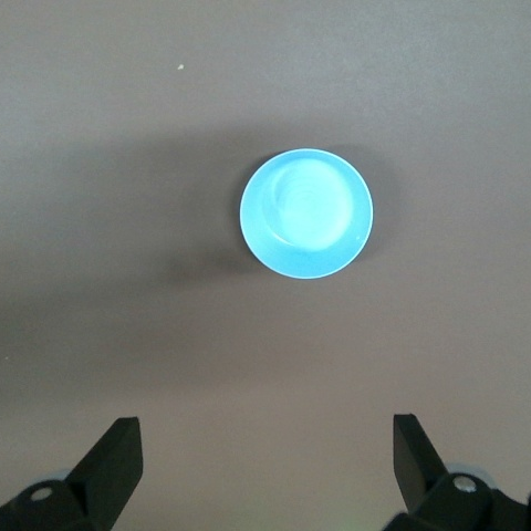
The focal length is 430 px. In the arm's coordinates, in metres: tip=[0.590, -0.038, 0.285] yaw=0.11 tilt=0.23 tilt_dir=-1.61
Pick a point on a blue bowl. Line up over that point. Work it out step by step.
Blue bowl: pixel (306, 214)
Going straight down, the gripper lands at: (291, 229)
Offset right in the image ≈ 0.015 m
Offset up in the image ≈ 0.016 m
Image right, in the arm's axes = (cos(yaw), sin(yaw)) = (cos(0.11), sin(0.11)) = (0.994, 0.110)
Image up, in the arm's axes = (-sin(yaw), cos(yaw)) = (-0.110, 0.994)
Move = offset right × image right + offset up × image up = 0.015 × (0.994, 0.110) + 0.016 × (-0.110, 0.994) = (0.013, 0.018) m
New position = tip + move = (0.590, -0.038) + (0.013, 0.018) = (0.603, -0.020) m
Length of the move = √(0.013² + 0.018²) = 0.022 m
Lined up already (within 0.02 m)? 0.022 ≥ 0.02, so no
